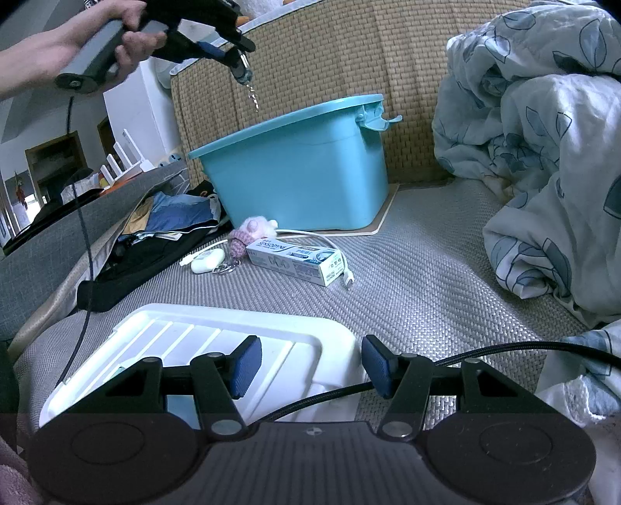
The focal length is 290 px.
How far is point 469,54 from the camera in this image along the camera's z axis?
0.610 feet

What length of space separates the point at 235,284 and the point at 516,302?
26.9 centimetres

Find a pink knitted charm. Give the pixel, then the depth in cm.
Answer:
(245, 237), 33.8 cm

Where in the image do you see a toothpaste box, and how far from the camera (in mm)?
(299, 260), 268 mm

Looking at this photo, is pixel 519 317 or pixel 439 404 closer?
pixel 439 404

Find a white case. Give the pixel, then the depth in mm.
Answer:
(208,260), 362 mm

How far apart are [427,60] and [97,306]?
0.691 m

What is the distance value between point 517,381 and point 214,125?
72.1 cm

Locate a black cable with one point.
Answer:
[485, 354]

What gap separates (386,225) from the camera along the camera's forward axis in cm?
34.0

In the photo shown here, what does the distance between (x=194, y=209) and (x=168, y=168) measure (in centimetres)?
22.3

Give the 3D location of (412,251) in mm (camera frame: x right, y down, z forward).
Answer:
(98, -24, 269)

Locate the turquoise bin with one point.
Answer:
[295, 167]

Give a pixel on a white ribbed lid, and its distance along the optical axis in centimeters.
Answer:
(194,338), 21.7 centimeters

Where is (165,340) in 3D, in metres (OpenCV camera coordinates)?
(-0.126, 0.055, 0.224)

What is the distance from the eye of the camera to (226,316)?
22.2 cm

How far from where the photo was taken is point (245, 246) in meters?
0.344

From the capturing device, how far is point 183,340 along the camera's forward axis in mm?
217

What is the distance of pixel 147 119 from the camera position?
679mm

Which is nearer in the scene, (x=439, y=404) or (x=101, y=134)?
(x=439, y=404)

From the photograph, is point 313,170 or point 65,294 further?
point 65,294

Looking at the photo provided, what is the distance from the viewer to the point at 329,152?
293 mm

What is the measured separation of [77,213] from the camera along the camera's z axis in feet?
1.343
